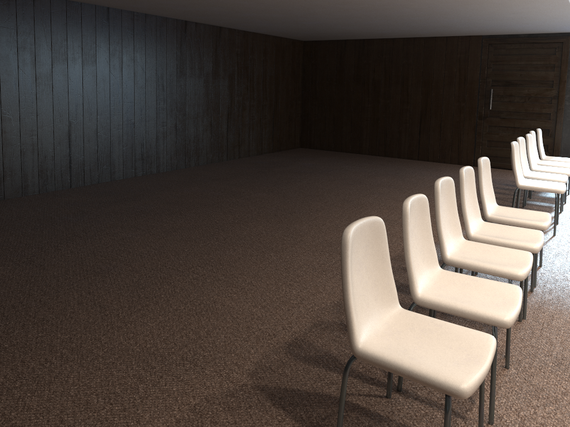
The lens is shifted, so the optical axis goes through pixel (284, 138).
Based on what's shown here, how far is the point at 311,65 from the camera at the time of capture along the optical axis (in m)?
11.1

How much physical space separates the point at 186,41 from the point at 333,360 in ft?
21.1

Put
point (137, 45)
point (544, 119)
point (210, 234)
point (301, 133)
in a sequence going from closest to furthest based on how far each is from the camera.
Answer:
1. point (210, 234)
2. point (137, 45)
3. point (544, 119)
4. point (301, 133)

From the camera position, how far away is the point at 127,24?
7.06 meters

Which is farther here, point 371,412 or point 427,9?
point 427,9

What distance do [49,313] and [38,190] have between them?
11.7ft

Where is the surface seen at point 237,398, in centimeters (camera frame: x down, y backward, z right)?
(120, -226, -22)

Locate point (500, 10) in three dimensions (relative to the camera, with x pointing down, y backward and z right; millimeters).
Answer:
(-1623, -6209, 2745)

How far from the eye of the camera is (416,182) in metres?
7.59

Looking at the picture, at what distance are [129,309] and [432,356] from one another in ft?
6.63

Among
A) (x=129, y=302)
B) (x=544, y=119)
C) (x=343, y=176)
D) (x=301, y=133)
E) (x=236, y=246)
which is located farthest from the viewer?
(x=301, y=133)

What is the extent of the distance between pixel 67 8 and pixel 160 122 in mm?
2193

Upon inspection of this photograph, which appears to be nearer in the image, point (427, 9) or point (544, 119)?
point (427, 9)

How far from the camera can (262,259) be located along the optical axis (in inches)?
159

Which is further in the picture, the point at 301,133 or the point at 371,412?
the point at 301,133

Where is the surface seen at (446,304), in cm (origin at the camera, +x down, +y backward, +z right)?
(76, -224, 74)

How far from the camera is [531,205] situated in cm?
621

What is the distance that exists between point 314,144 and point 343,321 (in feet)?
26.9

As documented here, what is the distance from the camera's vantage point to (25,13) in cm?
584

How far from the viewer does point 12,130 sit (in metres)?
5.82

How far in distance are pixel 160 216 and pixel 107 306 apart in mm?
2175

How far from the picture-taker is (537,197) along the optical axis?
22.0 feet

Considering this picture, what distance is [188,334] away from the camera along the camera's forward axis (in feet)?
9.22
